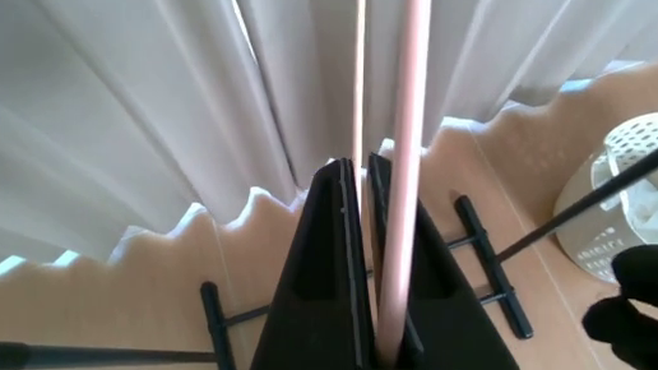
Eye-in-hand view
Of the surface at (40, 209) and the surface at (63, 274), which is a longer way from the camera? surface at (63, 274)
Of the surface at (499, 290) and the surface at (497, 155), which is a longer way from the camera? surface at (497, 155)
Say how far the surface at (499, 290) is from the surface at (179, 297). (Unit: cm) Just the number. 87.1
